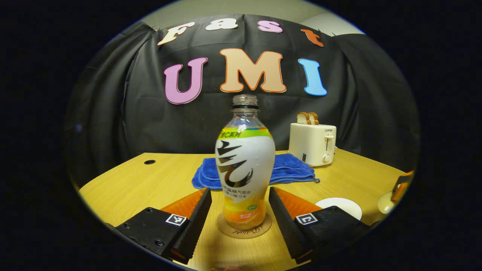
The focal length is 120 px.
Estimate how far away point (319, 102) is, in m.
0.589
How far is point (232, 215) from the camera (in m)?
0.122
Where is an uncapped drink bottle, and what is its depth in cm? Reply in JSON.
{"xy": [245, 158], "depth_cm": 9.7}
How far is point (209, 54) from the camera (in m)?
0.502
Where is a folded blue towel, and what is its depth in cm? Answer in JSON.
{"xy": [290, 169], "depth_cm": 29.2}
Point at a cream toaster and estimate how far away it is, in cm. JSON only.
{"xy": [312, 143], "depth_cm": 33.6}
